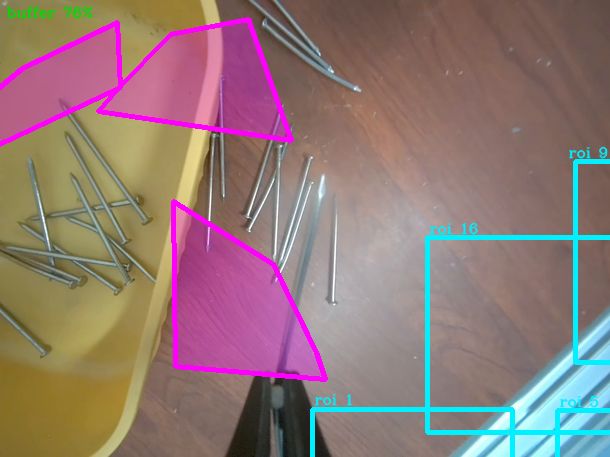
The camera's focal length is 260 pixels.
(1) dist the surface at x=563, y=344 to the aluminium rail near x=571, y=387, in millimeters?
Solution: 38 mm.
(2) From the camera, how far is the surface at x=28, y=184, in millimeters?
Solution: 149 mm.
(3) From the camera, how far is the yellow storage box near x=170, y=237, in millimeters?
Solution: 98 mm.
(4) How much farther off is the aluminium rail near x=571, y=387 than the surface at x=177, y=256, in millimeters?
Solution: 135 mm.
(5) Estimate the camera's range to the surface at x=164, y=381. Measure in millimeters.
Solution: 181 mm.
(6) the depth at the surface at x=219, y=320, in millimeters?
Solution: 182 mm.
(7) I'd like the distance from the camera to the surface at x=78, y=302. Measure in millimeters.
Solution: 162 mm.
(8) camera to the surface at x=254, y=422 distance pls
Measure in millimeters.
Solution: 65 mm.
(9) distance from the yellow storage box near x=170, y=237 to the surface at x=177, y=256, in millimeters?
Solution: 8 mm.
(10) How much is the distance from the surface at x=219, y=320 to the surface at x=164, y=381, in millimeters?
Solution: 62 mm.
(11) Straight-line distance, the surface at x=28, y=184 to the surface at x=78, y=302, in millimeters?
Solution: 80 mm.
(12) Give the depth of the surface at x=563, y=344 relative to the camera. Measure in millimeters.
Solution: 229 mm.
